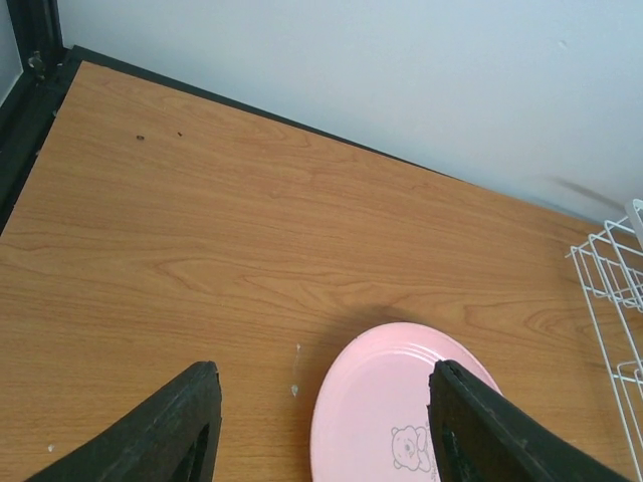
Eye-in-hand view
For this image, determine the depth of the spot at x=70, y=180. Answer in a sentence.
Answer: The spot at x=70, y=180 sits about 31.2 centimetres away.
How far is the spot at x=106, y=271 from the spot at x=70, y=180? Tell me briefly.
Answer: roughly 8.5 centimetres
What's the camera's distance to the pink plate at x=402, y=413? Tell me briefly.
Answer: 33.0 centimetres from the camera.
Next: the spot at x=444, y=295 or the spot at x=206, y=256, which is closer to the camera? Tell me briefly.
Answer: The spot at x=206, y=256, it seems.
Any idea how far the spot at x=444, y=295 is from the pink plate at x=402, y=413? Tell me briefly.
Answer: Just about 14.2 centimetres.
How far away from the viewer does the spot at x=300, y=199 sit? Tell me briefly.
Answer: Looks like 40.3 centimetres.
So how far away from us is the spot at x=257, y=100 in this picture? Tell me briefly.
Answer: Somewhere near 45.8 centimetres.
Tell me how far into the scene the spot at x=437, y=368 sits, measured from the camera. Tell me briefly.
Answer: 8.9 centimetres or so.
